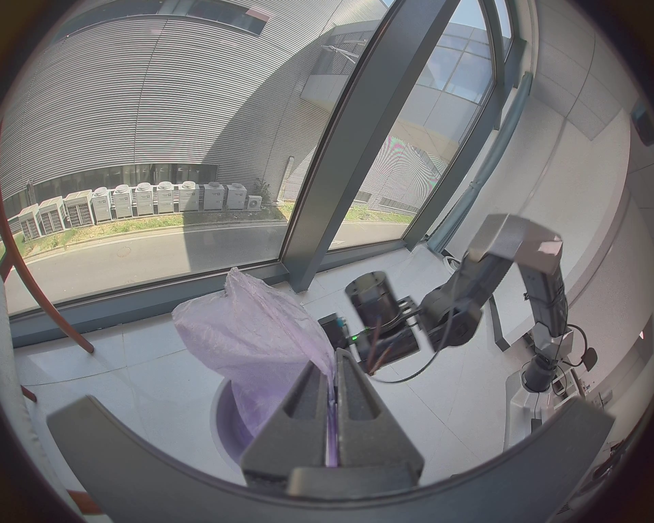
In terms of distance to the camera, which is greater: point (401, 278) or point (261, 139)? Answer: Point (401, 278)
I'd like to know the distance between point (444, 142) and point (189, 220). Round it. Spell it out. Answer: One hundred sixty-one centimetres
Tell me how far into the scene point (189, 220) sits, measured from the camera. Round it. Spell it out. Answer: Forty-one centimetres
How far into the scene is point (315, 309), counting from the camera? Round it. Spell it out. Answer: Seventy-one centimetres
